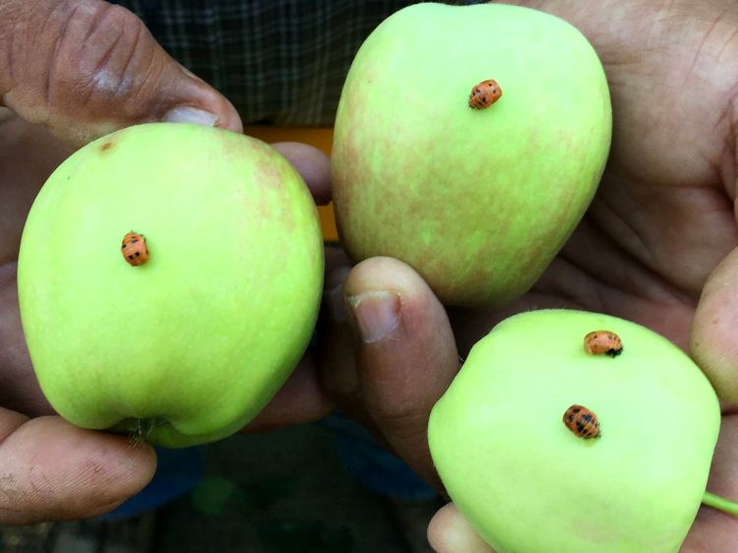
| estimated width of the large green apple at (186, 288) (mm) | 65 |
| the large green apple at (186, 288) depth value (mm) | 223 |
